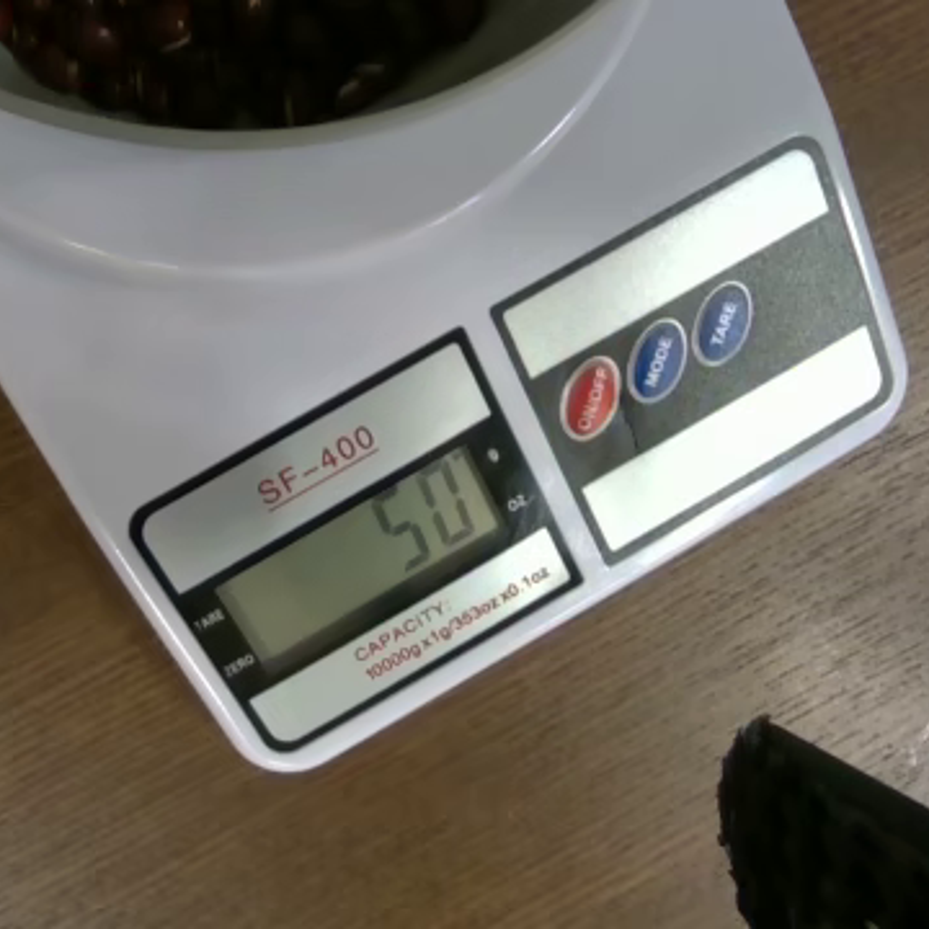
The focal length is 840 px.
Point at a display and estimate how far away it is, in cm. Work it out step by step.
Pixel: (427, 519)
Opposite edges: (240, 628), (484, 487)
Span in pixels = √((484 - 240)² + (628 - 487)²) = 282 px
True span ≈ 5.1 cm
Distance = focal length · true span / span in pixels = 840 · 5.1 / 282 = 15.2 cm
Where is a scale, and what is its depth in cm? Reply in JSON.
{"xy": [427, 349], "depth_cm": 14.7}
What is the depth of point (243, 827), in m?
0.18
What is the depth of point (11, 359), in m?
0.14
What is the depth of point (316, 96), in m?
0.12
